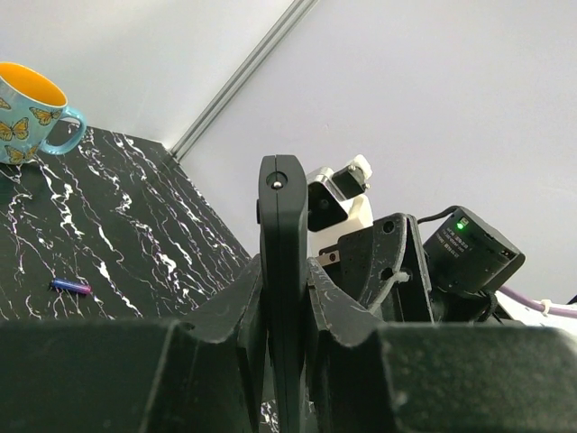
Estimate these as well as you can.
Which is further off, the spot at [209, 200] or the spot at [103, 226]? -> the spot at [209, 200]
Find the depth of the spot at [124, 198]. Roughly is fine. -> 64 cm
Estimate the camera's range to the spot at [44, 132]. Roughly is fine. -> 49 cm
